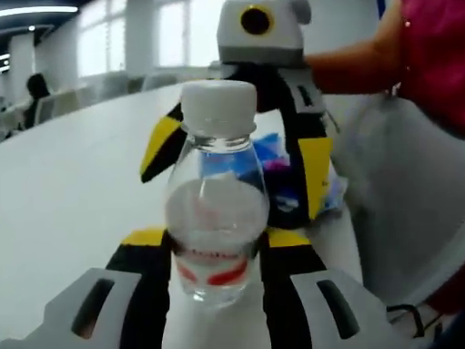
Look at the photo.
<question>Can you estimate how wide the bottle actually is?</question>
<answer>4.9 cm.</answer>
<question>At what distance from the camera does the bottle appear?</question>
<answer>8.1 cm.</answer>
